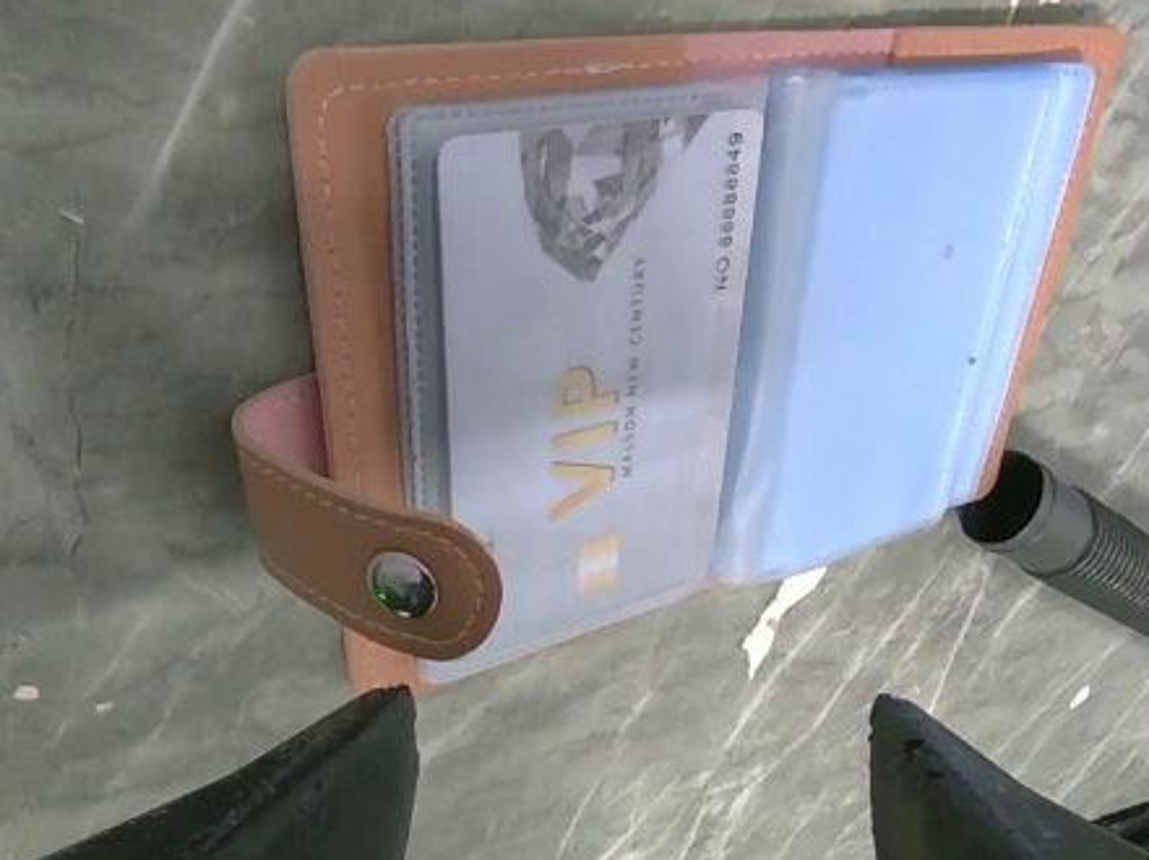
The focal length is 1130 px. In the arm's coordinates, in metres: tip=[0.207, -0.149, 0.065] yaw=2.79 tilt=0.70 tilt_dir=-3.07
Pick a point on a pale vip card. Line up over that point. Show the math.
Pale vip card: at (592, 209)
Going straight down, the gripper lands at: (468, 555)
Gap right in the image ≈ 0.024 m
Gap up in the image ≈ 0.051 m
Image right, in the arm's axes = (cos(yaw), sin(yaw)) = (cos(2.79), sin(2.79)) = (-0.939, 0.344)
Image up, in the arm's axes = (-sin(yaw), cos(yaw)) = (-0.344, -0.939)
Move = gap right · image right + gap up · image up = 0.024 · (-0.939, 0.344) + 0.051 · (-0.344, -0.939) = (-0.040, -0.040) m
New position = tip + move = (0.207, -0.149) + (-0.040, -0.040) = (0.167, -0.189) m
Distance to move = √((-0.040)² + (-0.040)²) = 0.057 m
Lined up to begin with (within 0.02 m)? 0.057 ≥ 0.02, so no
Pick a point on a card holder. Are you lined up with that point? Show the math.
Card holder: at (892, 347)
Going straight down, the gripper lands at: (468, 555)
Gap right in the image ≈ 0.091 m
Gap up in the image ≈ 0.014 m
Image right, in the arm's axes = (cos(yaw), sin(yaw)) = (cos(2.79), sin(2.79)) = (-0.939, 0.344)
Image up, in the arm's axes = (-sin(yaw), cos(yaw)) = (-0.344, -0.939)
Move = gap right · image right + gap up · image up = 0.091 · (-0.939, 0.344) + 0.014 · (-0.344, -0.939) = (-0.090, 0.018) m
New position = tip + move = (0.207, -0.149) + (-0.090, 0.018) = (0.117, -0.131) m
Distance to move = √((-0.090)² + 0.018²) = 0.092 m
Lined up (within 0.02 m)? 0.092 ≥ 0.02, so no
